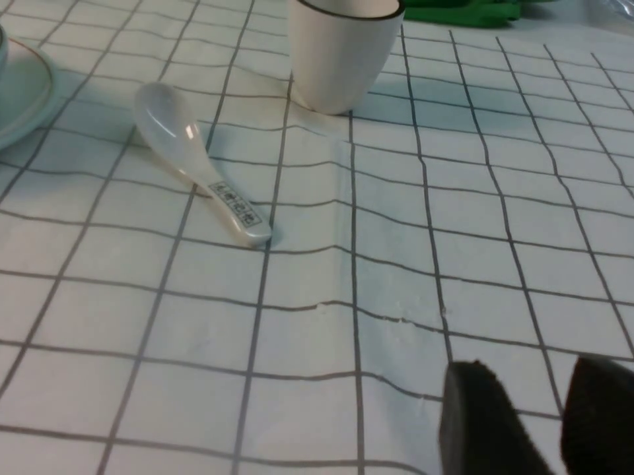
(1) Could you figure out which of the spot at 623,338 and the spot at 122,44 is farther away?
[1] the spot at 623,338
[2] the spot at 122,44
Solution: 2
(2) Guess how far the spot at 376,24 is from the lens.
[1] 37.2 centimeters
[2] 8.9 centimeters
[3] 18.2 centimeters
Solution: 1
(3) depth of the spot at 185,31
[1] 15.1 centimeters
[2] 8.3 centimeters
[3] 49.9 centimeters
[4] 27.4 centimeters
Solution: 3
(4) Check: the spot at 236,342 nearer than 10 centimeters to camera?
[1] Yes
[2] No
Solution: 2
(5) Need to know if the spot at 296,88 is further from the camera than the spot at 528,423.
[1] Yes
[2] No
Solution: 1
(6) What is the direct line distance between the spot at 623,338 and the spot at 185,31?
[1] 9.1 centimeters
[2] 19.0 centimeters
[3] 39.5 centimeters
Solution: 3
